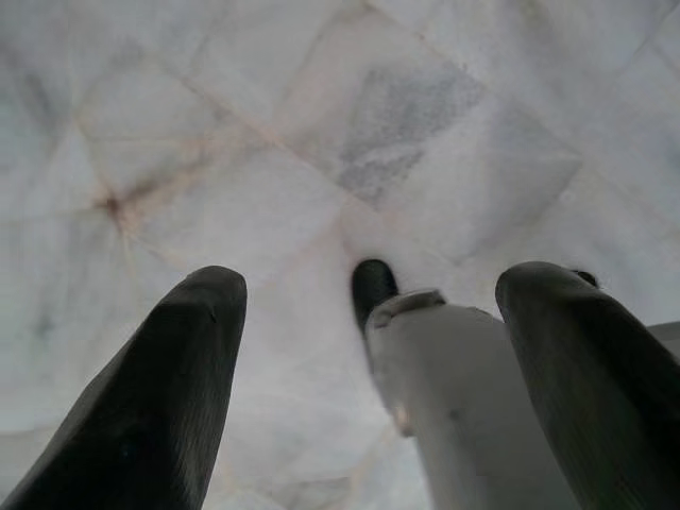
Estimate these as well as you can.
What's the distance from my viewpoint to the spot at pixel (534,390)? A rough figure will do.
9 cm, roughly.
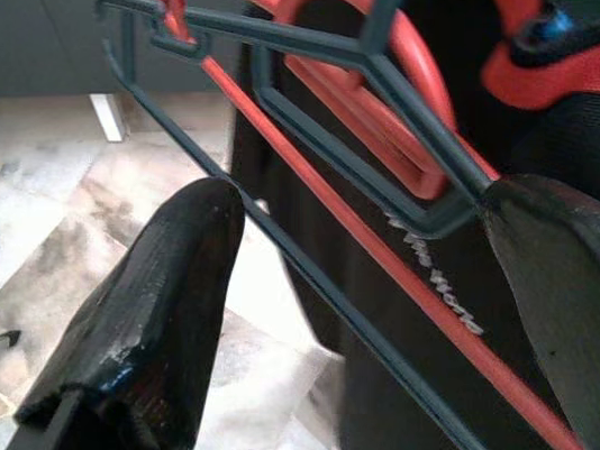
What's the distance from my viewpoint to the spot at pixel (255,0)? A rough figure will do.
15 cm, roughly.
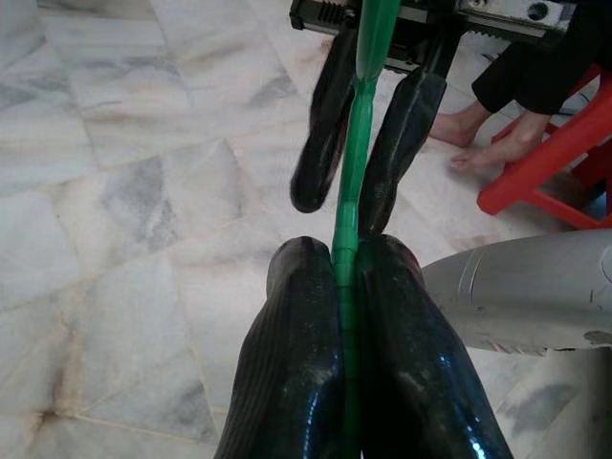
What's the distance from my viewpoint to the spot at pixel (0,48)? A rough figure will do.
101 cm, roughly.
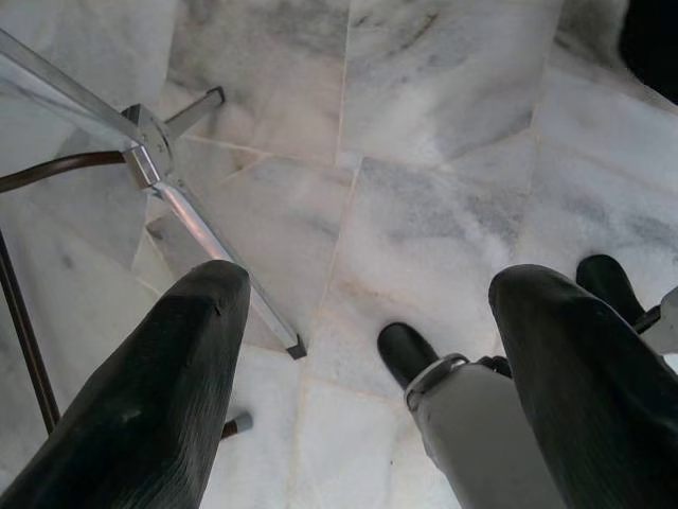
What's the distance from my viewpoint to the spot at pixel (527,160)? A rough figure will do.
66 cm, roughly.
